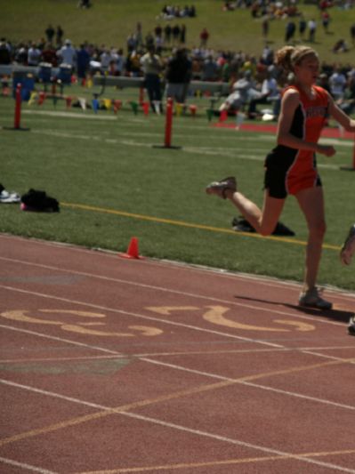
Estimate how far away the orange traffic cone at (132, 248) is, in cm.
2136.6
